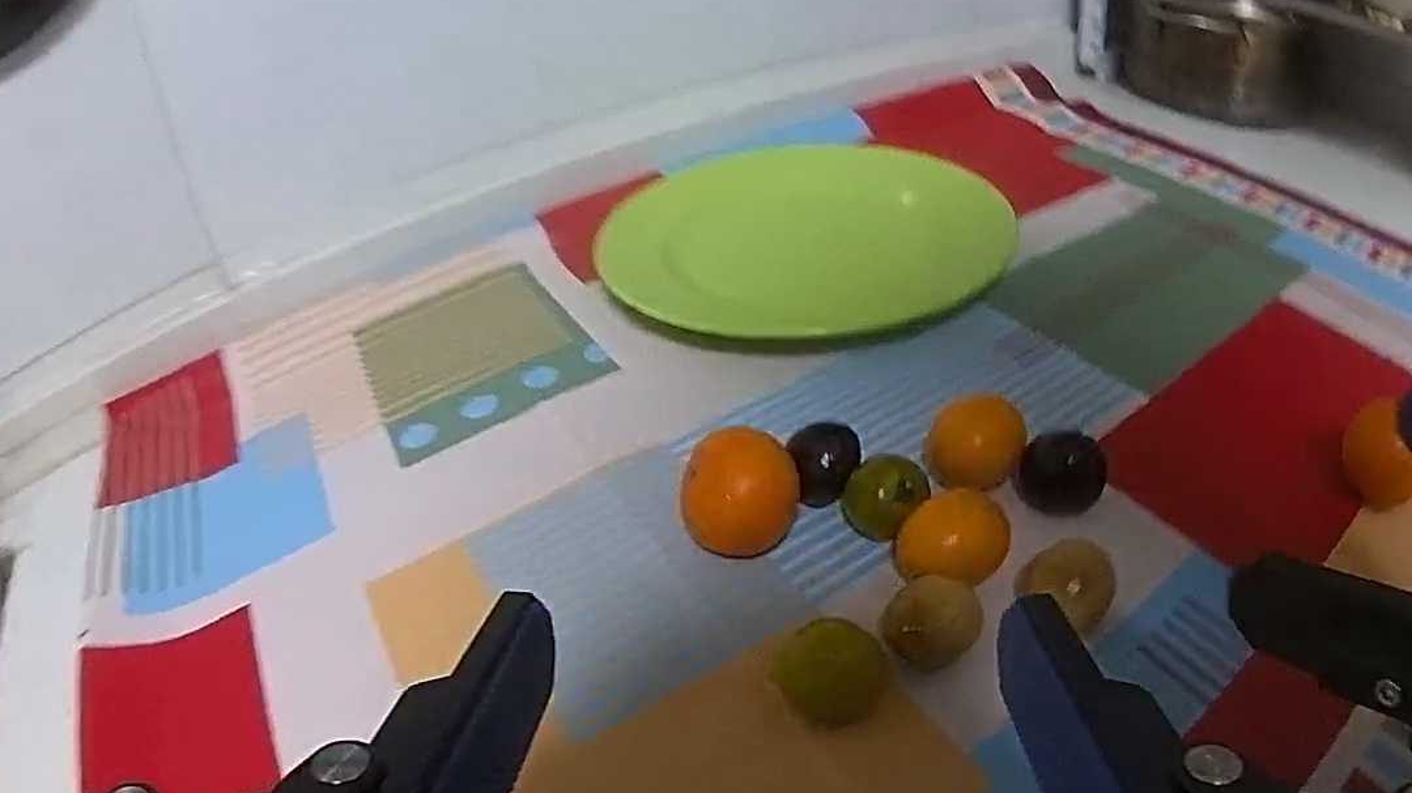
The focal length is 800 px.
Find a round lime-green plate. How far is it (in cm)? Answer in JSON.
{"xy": [766, 244], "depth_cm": 42.5}
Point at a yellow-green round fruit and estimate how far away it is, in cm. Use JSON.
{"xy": [832, 669], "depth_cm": 20.1}
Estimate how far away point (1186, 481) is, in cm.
26.7
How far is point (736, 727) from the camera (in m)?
0.210
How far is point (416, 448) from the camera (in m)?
0.321
